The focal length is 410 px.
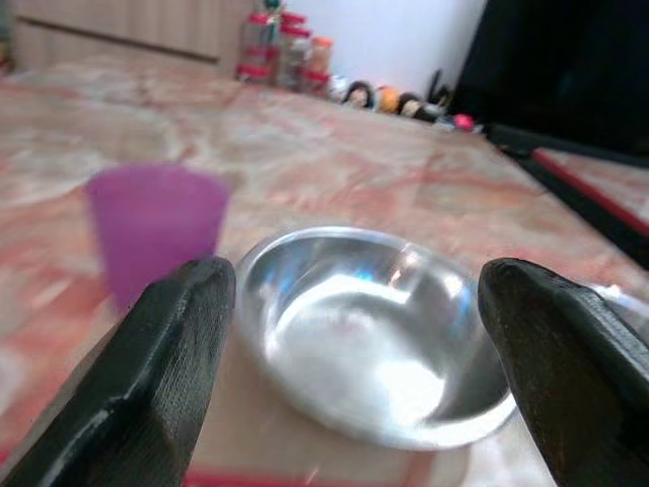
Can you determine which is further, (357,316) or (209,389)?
(357,316)

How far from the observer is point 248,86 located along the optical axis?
89.2cm

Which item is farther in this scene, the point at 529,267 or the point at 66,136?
the point at 66,136

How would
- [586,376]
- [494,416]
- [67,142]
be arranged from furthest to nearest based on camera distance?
1. [67,142]
2. [494,416]
3. [586,376]

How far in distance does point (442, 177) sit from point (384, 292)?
1.244ft

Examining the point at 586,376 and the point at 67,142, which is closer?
the point at 586,376

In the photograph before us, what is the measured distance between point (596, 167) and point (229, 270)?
1.098 metres

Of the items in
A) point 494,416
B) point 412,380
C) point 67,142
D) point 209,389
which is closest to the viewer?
point 209,389

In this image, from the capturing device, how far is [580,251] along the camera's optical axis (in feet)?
1.671

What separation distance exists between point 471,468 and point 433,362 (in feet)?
0.225

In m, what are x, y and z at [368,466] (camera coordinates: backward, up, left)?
(-0.205, -0.111, -0.020)

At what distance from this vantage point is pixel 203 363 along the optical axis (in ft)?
0.256

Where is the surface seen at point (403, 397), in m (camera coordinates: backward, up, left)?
(-0.245, -0.091, -0.044)

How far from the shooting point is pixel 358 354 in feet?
0.870

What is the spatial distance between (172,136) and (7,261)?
30.7 cm

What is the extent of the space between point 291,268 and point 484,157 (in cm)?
65.1

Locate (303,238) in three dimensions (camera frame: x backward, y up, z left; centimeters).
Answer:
(-29.3, 0.3, 1.7)

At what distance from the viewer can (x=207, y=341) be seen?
0.081 meters

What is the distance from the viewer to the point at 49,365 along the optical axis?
0.718ft

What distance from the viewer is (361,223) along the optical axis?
0.440 m

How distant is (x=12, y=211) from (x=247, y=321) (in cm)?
24.2

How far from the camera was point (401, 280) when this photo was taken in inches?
12.27

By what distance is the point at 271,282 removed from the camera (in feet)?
0.868
